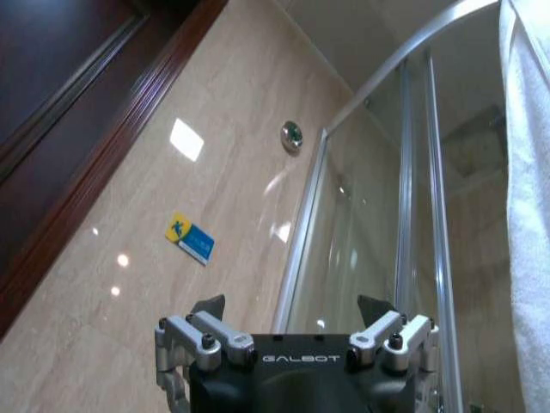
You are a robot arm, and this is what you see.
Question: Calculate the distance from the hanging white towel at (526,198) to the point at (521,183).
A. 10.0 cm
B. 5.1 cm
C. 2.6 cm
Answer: C

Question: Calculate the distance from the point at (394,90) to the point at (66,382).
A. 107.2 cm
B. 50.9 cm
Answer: A

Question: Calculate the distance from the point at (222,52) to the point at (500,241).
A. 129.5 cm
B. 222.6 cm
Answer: A

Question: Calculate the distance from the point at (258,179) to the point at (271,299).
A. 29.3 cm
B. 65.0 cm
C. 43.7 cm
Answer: A

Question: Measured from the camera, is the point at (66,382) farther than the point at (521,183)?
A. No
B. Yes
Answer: B

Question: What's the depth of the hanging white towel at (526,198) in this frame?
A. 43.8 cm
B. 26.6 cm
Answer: A

